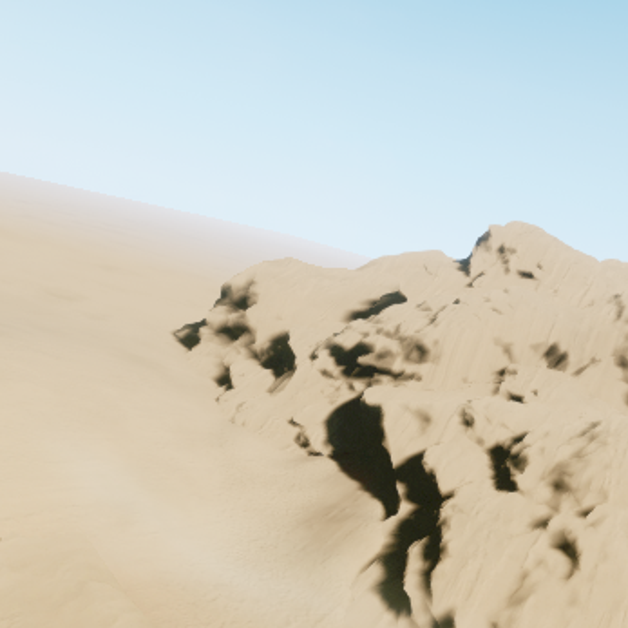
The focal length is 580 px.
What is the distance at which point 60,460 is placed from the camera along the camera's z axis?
109ft

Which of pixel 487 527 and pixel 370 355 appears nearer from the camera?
pixel 487 527

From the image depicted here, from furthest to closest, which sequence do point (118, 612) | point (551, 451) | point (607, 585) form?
1. point (551, 451)
2. point (607, 585)
3. point (118, 612)

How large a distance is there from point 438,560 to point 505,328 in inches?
1019

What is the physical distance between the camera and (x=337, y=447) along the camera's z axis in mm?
50247

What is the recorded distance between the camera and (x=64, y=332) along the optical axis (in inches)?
2660

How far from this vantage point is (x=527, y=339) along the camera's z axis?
51076mm

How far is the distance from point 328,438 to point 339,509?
11.3 meters

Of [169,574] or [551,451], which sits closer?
[169,574]

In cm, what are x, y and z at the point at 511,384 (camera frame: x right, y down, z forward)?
(1676, 612, 4901)

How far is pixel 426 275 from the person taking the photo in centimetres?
6640

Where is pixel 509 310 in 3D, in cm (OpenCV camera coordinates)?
(1759, -18, 5202)

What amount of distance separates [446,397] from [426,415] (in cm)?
320

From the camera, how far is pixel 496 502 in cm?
3379

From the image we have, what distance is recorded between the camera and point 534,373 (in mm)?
49528

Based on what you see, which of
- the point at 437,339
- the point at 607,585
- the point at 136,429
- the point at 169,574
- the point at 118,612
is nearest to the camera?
the point at 118,612

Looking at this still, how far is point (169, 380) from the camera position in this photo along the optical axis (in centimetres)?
6028

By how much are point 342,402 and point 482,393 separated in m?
13.2

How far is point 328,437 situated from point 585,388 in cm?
2258

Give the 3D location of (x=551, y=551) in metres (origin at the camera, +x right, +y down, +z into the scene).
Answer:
(11.93, 11.98, 28.89)

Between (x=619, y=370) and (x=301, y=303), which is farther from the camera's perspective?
(x=301, y=303)

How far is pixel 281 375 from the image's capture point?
2474 inches

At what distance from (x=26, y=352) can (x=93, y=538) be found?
2369 centimetres
